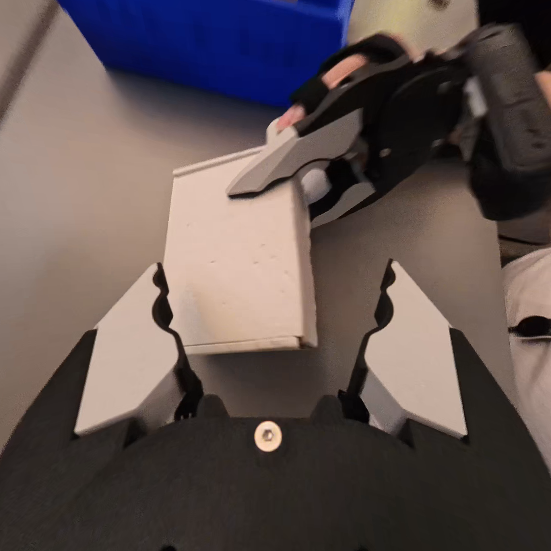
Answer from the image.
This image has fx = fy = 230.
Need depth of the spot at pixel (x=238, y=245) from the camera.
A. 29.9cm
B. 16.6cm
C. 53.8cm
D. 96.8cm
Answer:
B.
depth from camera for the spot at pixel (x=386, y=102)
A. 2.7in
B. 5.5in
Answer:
B.
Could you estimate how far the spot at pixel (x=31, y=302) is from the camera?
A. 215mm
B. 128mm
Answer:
A.
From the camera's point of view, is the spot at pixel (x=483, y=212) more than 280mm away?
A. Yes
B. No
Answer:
B.
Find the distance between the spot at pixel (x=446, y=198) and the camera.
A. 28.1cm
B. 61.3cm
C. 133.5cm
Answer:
A.
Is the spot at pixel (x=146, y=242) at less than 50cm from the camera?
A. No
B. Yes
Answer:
B.
